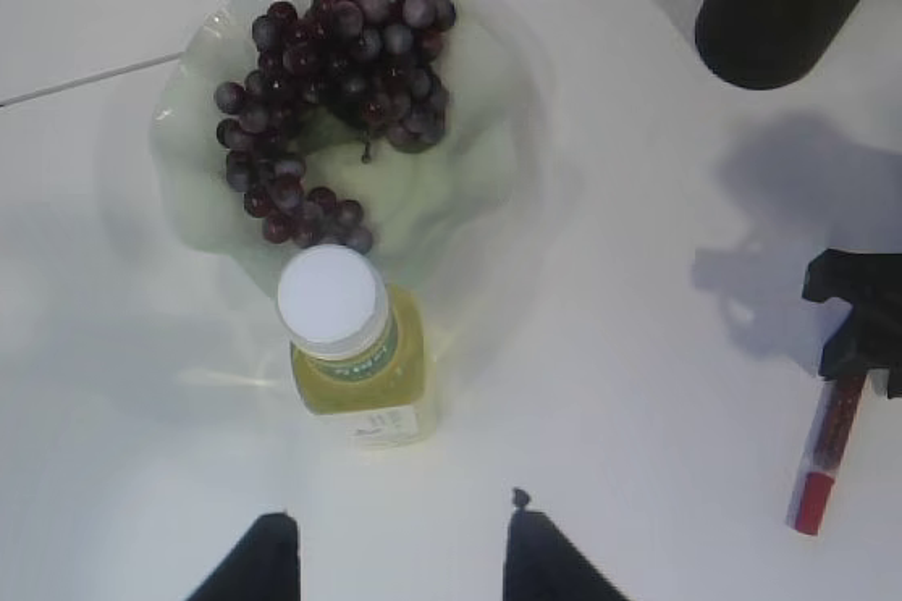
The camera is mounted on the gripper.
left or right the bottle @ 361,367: left
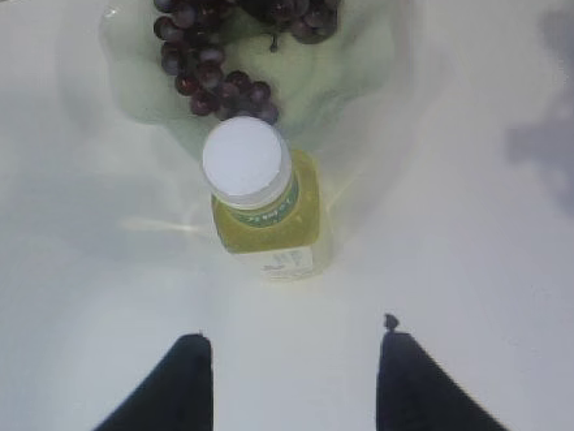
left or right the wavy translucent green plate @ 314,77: right
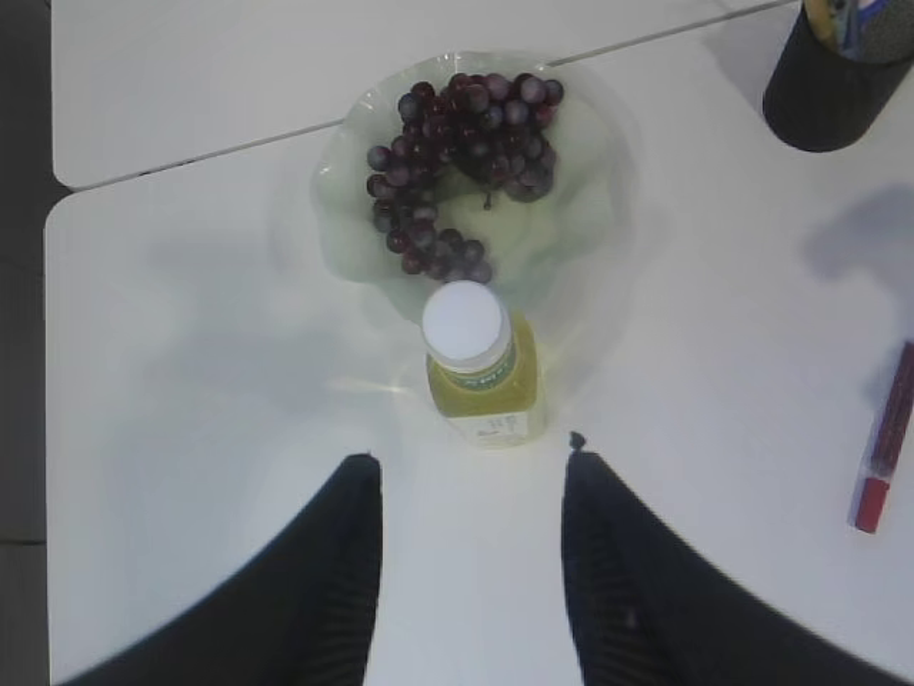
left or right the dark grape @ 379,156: left
